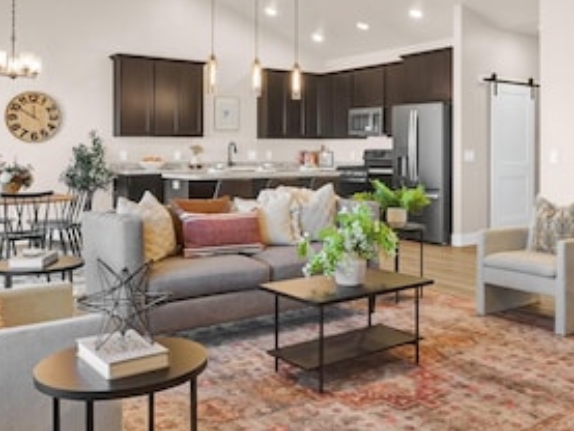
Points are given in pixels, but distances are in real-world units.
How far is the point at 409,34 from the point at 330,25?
121 cm

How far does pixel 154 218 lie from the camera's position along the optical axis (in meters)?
4.40

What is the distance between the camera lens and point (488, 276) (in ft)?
15.0

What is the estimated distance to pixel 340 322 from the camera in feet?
14.9

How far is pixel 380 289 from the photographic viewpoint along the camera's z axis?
357cm

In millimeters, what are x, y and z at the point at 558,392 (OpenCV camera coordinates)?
(1360, 877, 3193)

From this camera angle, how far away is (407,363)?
12.0 feet

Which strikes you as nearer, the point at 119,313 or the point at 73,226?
the point at 119,313

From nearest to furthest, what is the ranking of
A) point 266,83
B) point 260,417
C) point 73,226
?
point 260,417 < point 73,226 < point 266,83

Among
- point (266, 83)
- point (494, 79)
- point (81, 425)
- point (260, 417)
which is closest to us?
point (81, 425)

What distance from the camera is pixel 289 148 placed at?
33.9 feet

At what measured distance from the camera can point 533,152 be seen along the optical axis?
8.54m

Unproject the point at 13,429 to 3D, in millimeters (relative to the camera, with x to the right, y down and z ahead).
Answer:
(-862, 675, 2256)

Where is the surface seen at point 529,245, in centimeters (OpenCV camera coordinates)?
(180, 22, 466)

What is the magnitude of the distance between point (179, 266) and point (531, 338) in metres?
2.28

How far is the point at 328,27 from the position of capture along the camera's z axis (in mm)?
9055

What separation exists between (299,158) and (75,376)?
8.49 m

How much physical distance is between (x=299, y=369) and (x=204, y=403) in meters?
0.61

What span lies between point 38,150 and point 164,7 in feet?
8.44

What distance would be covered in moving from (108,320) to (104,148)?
6777mm

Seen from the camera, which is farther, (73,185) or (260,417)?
(73,185)

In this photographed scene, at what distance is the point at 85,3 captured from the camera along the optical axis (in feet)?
27.7
